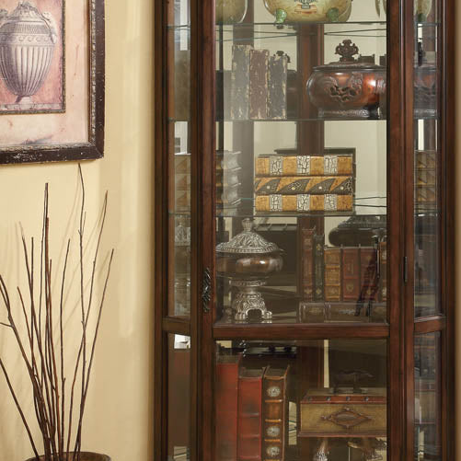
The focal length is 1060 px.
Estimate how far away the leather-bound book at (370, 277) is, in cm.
315.6
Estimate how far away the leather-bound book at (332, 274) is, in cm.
316.6
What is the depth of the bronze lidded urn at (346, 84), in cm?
314.1
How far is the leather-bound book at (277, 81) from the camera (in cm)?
315.2
